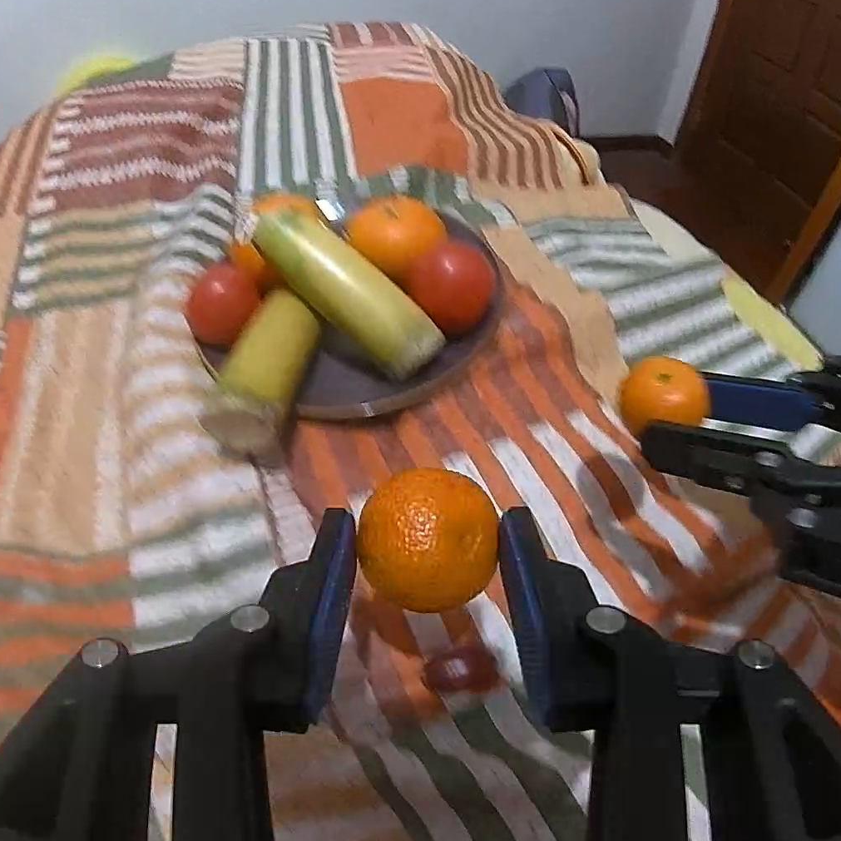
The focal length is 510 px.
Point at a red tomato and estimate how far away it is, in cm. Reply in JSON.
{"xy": [223, 297], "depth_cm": 25.9}
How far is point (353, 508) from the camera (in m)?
0.222
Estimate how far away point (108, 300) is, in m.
0.307
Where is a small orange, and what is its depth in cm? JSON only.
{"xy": [427, 537], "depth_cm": 11.0}
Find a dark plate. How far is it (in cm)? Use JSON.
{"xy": [343, 387], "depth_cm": 26.4}
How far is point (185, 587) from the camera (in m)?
0.193
